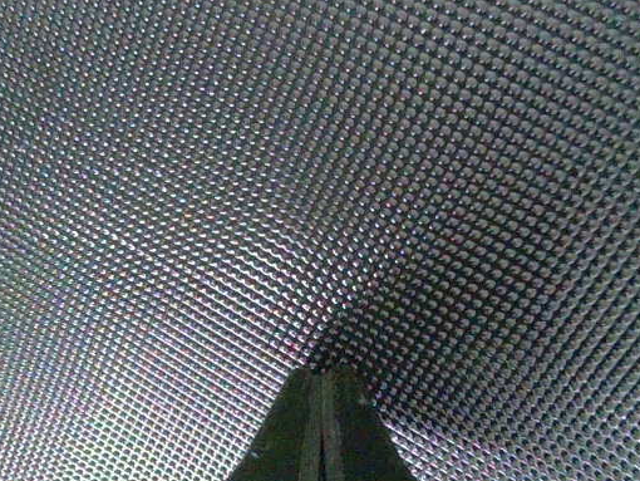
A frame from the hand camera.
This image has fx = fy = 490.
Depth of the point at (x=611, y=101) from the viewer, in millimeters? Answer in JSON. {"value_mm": 76}
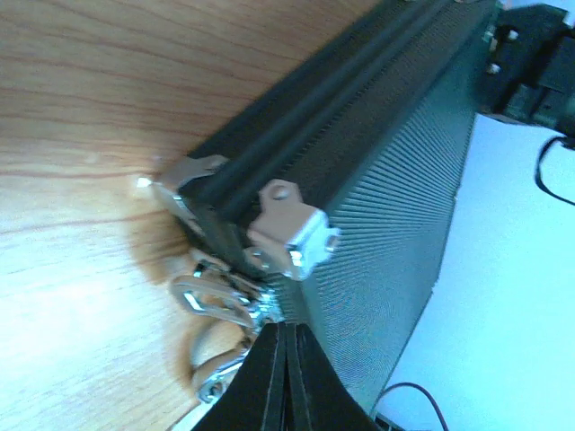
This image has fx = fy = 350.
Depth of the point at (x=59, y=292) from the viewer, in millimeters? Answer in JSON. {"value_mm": 111}
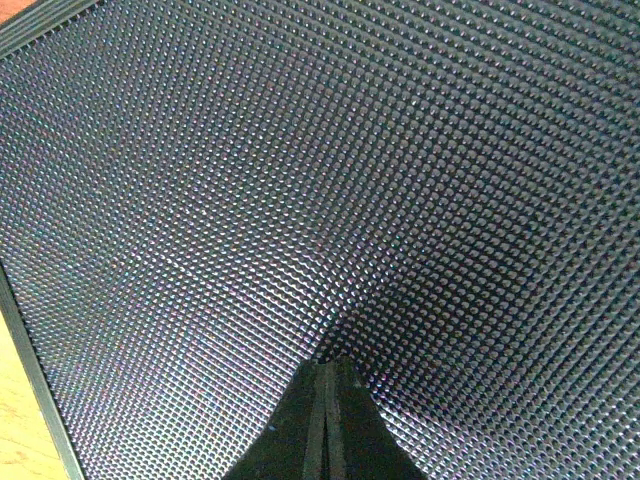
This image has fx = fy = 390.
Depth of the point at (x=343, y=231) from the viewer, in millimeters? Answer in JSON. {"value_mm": 87}
